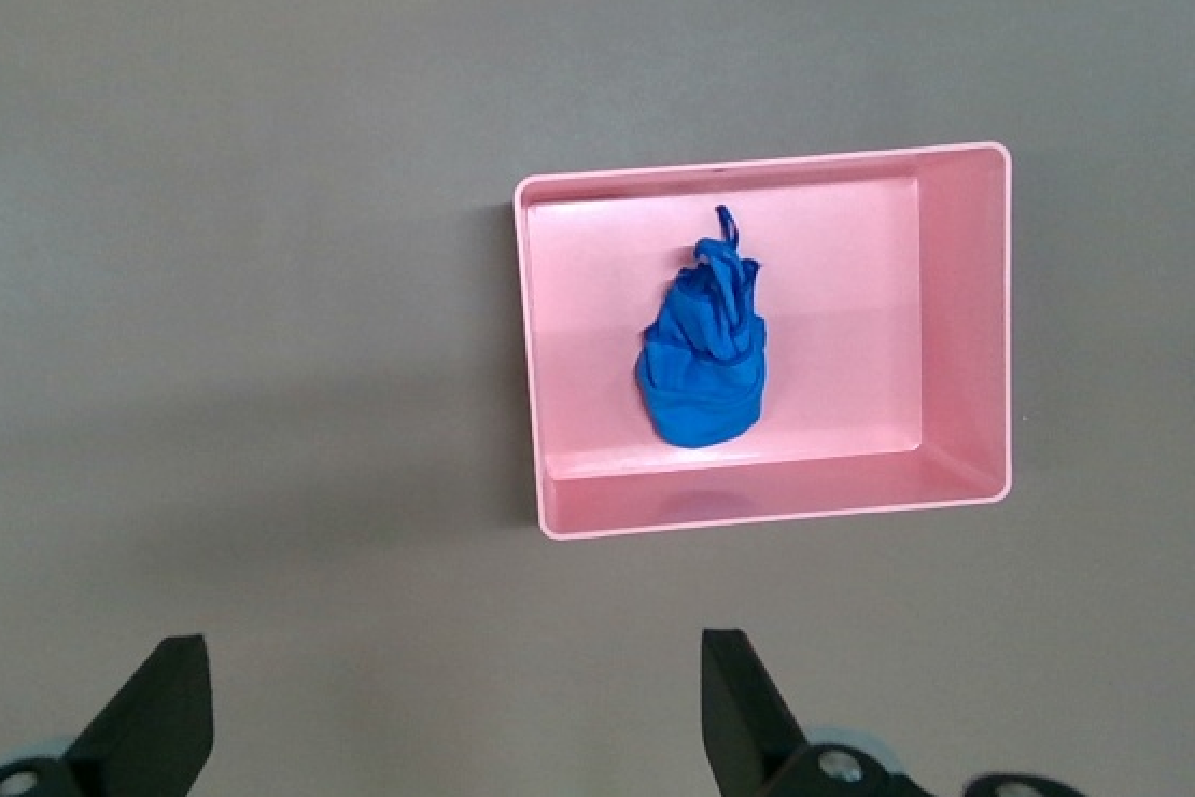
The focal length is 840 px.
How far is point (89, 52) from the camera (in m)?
0.604
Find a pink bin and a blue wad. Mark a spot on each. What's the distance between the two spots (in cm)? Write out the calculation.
Pink bin: at (881, 248), depth ~ 63.2 cm
Blue wad: at (700, 371), depth ~ 61.6 cm
Gap across the image ~ 17.0 cm
Depth gap = 63.2 - 61.6 = 1.6 cm
Distance = sqrt(gap across the image**2 + depth gap**2) = sqrt(17.0**2 + 1.6**2) = 17.1 cm
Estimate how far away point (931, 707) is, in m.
0.684
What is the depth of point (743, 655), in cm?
13.6
